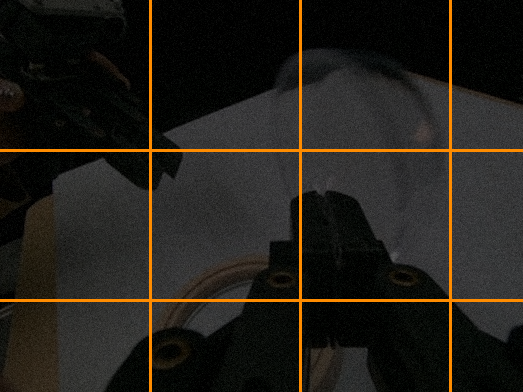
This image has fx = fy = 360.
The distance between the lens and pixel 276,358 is 5.0 centimetres.
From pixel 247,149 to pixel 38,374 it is 29.2 centimetres.
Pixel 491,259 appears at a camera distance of 24.0 centimetres.
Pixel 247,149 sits 44.2 centimetres from the camera.
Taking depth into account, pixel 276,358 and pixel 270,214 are 28.7 centimetres apart.
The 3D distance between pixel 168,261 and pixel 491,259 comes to 25.7 centimetres.
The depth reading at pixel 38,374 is 27.5 centimetres.
